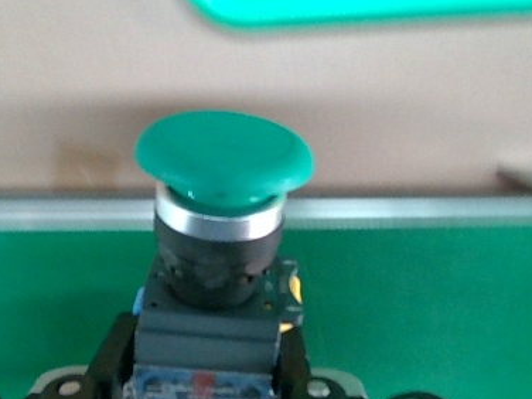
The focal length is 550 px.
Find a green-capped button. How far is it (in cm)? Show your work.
Location: (222, 160)
Edge pixels: (137, 156), (311, 170)
Apparent span = sqrt((311 - 137)**2 + (170 - 156)**2) = 175 px
Physical span ~ 4.0 cm
Depth = focal length * physical span / apparent span = 550 * 4.0 / 175 = 12.6 cm
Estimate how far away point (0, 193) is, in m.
0.251
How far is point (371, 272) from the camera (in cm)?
18.7
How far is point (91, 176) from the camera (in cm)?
25.0
